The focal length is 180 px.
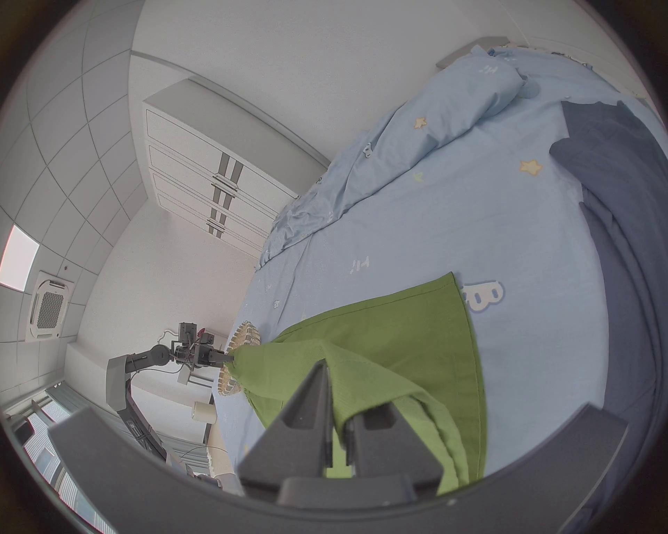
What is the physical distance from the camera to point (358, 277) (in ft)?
1.14

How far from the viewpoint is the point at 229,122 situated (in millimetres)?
1023

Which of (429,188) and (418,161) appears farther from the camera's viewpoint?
(418,161)

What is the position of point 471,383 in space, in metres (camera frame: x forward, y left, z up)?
(0.128, -0.133, -0.111)

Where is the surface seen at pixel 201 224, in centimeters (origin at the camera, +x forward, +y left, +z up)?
(199.6, 170.9, 56.6)

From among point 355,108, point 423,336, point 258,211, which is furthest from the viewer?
point 258,211

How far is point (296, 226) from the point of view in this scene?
0.78 metres

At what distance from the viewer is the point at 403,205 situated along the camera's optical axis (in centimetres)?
33.9

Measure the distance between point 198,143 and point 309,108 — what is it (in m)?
0.87

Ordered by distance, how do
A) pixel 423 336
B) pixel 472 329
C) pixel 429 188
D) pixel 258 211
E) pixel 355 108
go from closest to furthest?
pixel 472 329 → pixel 423 336 → pixel 429 188 → pixel 355 108 → pixel 258 211

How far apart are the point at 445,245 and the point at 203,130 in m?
1.55

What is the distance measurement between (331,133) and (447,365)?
163.2cm

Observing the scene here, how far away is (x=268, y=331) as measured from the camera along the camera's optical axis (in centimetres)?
58.0

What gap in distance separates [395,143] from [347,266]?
332 mm

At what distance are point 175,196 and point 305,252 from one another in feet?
6.69

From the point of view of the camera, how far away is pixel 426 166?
1.099 ft

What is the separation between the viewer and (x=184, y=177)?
1279mm

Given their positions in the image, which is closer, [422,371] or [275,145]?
[422,371]

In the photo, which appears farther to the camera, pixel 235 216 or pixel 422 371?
pixel 235 216

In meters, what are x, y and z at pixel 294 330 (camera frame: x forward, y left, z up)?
(0.425, 0.095, -0.153)

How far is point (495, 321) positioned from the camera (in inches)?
5.46

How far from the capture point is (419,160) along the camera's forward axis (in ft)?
1.18

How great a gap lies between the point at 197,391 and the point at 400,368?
3.95m
